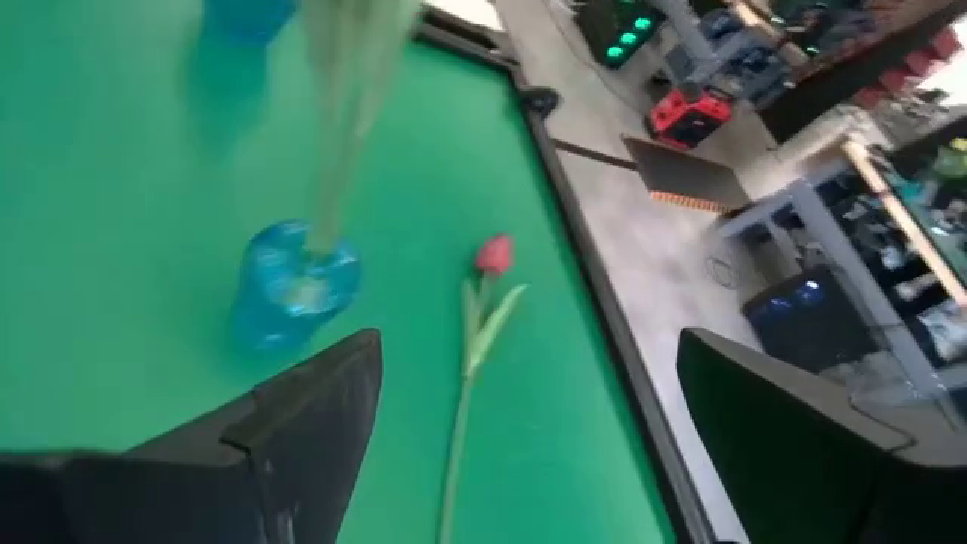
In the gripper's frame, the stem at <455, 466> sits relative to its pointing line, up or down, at 22.1 centimeters down.
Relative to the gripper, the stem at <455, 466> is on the left.
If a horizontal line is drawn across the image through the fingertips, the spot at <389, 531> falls below it.
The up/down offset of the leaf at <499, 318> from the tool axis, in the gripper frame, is 14.8 centimeters down.
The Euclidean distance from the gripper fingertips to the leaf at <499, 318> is 34.7 centimeters.
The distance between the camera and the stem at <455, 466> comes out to 37.9 centimeters.
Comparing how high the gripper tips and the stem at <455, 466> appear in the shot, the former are higher.
